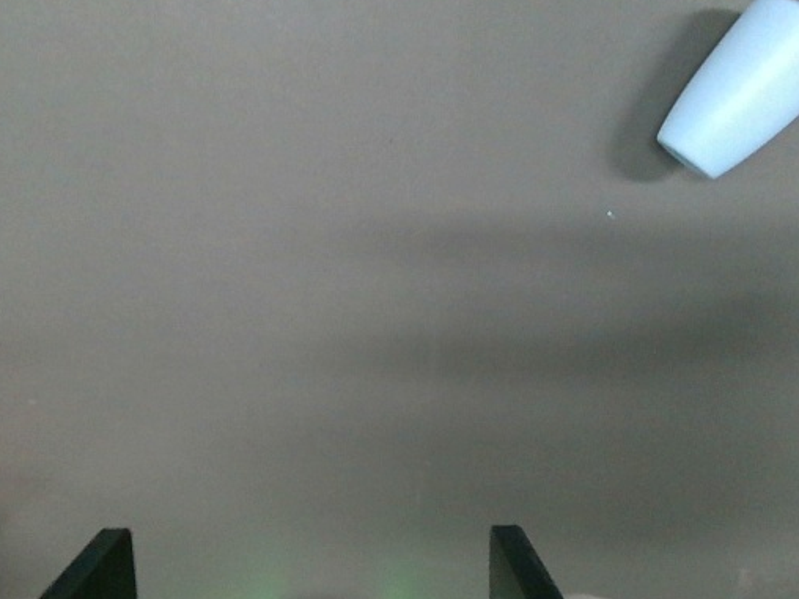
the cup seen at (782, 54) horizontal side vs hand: right
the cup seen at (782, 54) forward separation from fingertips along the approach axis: 25.3cm
